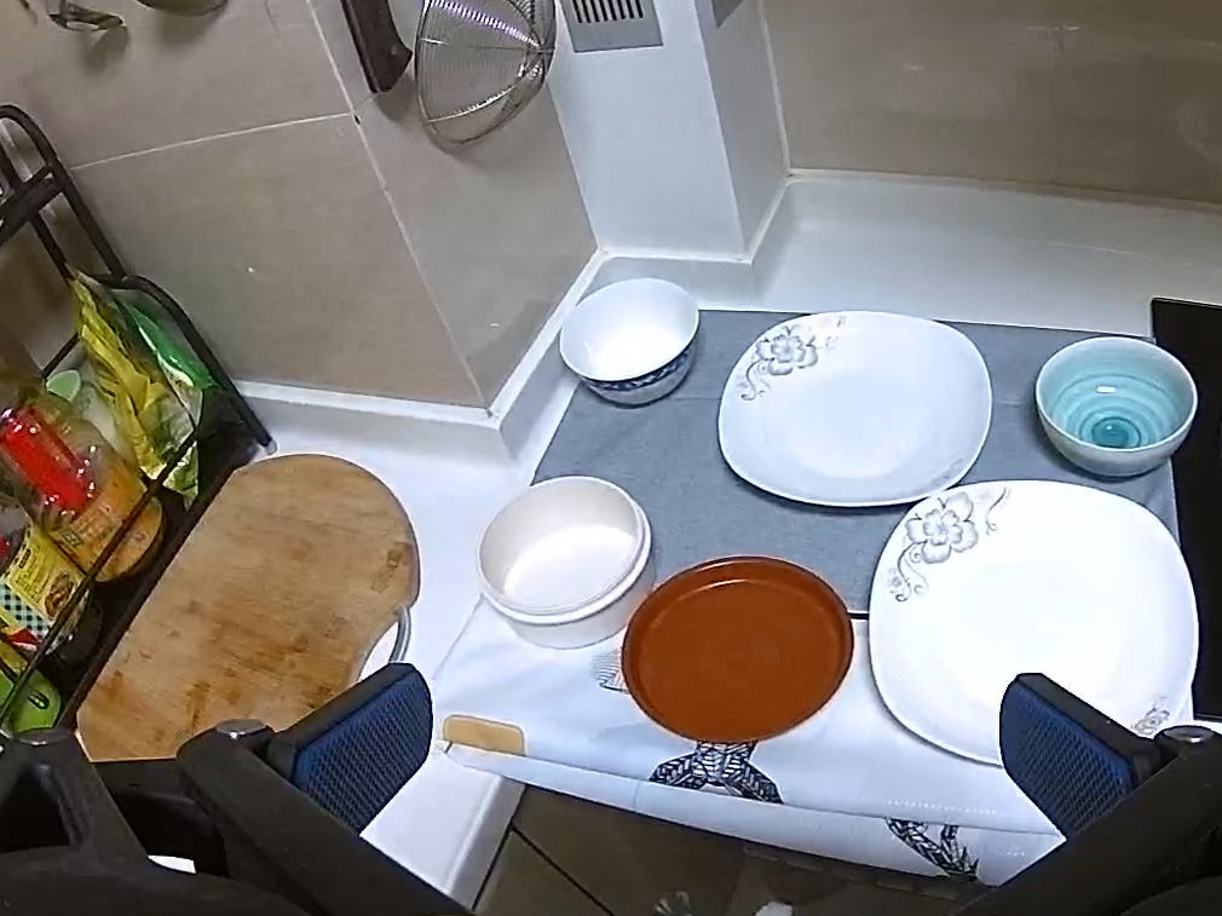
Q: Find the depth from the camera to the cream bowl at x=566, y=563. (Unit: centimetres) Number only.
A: 64.1
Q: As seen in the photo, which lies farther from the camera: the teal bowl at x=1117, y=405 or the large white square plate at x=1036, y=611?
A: teal bowl
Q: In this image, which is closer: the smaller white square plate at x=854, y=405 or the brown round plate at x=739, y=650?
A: brown round plate
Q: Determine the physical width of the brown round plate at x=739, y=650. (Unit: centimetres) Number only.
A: 14.9
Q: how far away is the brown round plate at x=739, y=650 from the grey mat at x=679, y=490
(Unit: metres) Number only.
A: 0.153
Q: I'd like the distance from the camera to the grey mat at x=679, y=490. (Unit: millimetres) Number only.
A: 690
